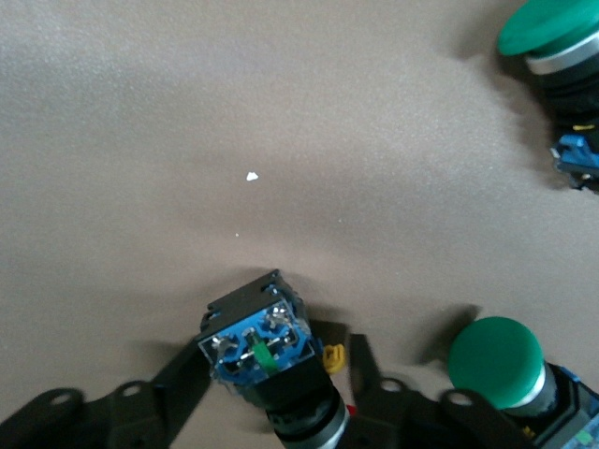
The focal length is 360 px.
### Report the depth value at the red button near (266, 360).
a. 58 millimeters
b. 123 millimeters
b

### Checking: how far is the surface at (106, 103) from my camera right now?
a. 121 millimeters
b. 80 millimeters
a

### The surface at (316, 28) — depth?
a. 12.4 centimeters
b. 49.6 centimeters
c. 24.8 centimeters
a

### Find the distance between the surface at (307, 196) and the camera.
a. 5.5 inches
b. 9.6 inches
a

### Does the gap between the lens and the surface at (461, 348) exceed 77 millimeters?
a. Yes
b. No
a

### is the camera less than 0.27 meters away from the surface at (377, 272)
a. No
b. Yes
b

